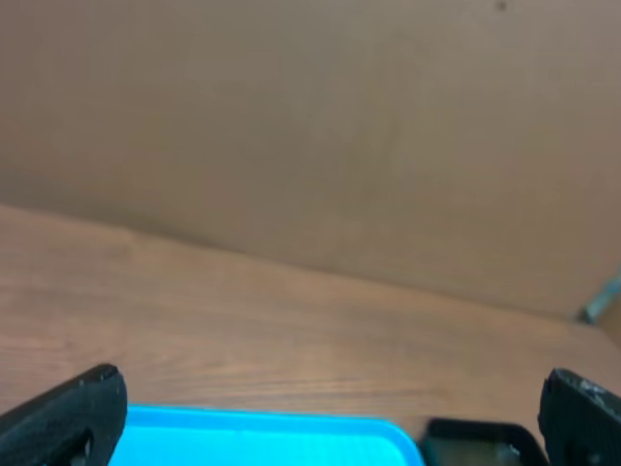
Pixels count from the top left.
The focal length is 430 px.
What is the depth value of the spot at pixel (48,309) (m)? 0.548 meters or so.
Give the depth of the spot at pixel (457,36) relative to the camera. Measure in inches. 24.2 inches, roughly.
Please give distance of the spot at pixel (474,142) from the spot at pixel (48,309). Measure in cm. My estimate is 67.8 centimeters.
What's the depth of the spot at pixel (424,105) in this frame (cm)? 67.0 centimeters.
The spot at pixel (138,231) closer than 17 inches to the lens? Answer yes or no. No.
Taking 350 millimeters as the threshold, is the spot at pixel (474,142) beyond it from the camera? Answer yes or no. Yes.
